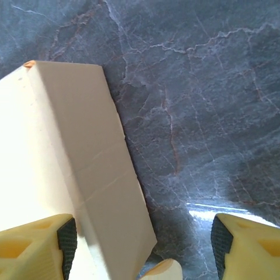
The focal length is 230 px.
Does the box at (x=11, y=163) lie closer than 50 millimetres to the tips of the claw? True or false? false
